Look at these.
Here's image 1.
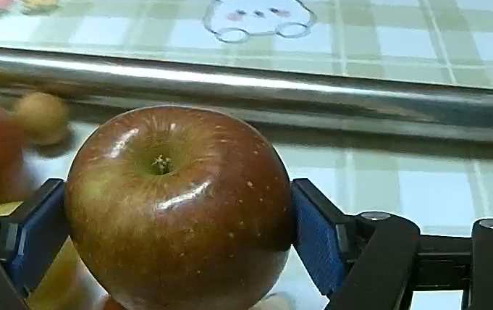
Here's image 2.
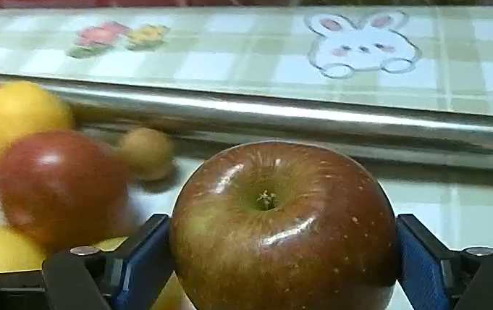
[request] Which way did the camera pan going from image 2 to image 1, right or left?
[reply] Right
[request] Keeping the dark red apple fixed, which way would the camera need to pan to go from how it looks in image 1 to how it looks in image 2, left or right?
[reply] Left
